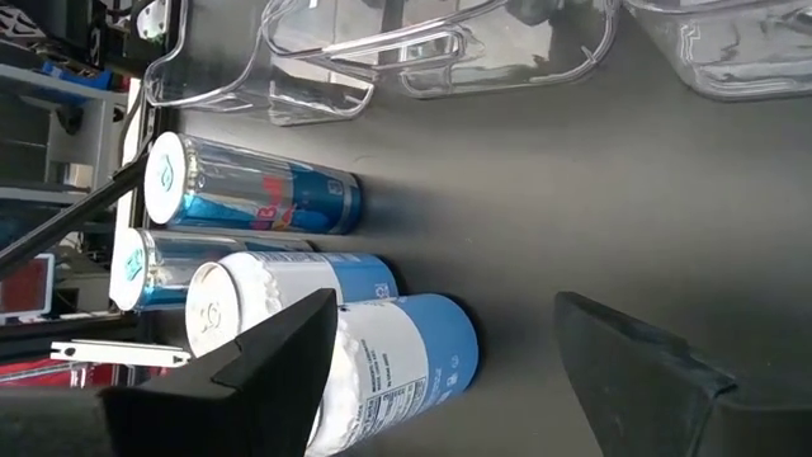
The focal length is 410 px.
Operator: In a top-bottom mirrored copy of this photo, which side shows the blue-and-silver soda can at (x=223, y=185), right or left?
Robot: left
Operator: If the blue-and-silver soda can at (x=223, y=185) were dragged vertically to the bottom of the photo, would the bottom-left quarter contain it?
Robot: yes
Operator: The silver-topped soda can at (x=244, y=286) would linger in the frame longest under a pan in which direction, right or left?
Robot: left
